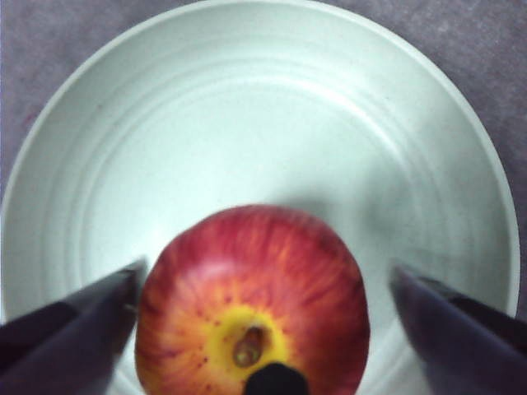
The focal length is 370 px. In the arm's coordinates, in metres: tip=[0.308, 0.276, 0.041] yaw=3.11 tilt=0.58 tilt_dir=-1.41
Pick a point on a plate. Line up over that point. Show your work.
Plate: at (222, 104)
Where the gripper would land: (269, 267)
Gap right in the image ≈ -0.024 m
Gap up in the image ≈ 0.073 m
Image right, in the arm's axes = (cos(yaw), sin(yaw)) = (cos(3.11), sin(3.11)) = (-1.000, 0.032)
Image up, in the arm's axes = (-sin(yaw), cos(yaw)) = (-0.032, -1.000)
Move = gap right × image right + gap up × image up = -0.024 × (-1.000, 0.032) + 0.073 × (-0.032, -1.000) = (0.022, -0.074) m
Goal = tip + move = (0.308, 0.276) + (0.022, -0.074) = (0.330, 0.202) m
Length of the move = √(0.022² + (-0.074)²) = 0.077 m
Already lined up (within 0.02 m)? 0.077 ≥ 0.02, so no
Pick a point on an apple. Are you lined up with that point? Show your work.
Apple: at (257, 287)
Where the gripper would land: (269, 267)
Gap right in the image ≈ 0.002 m
Gap up in the image ≈ -0.005 m
Image right, in the arm's axes = (cos(yaw), sin(yaw)) = (cos(3.11), sin(3.11)) = (-1.000, 0.032)
Image up, in the arm's axes = (-sin(yaw), cos(yaw)) = (-0.032, -1.000)
Move = gap right × image right + gap up × image up = 0.002 × (-1.000, 0.032) + (-0.005) × (-0.032, -1.000) = (-0.002, 0.005) m
Goal = tip + move = (0.308, 0.276) + (-0.002, 0.005) = (0.306, 0.281) m
Length of the move = √((-0.002)² + 0.005²) = 0.005 m
Lined up (within 0.02 m)? 0.005 < 0.02, so yes
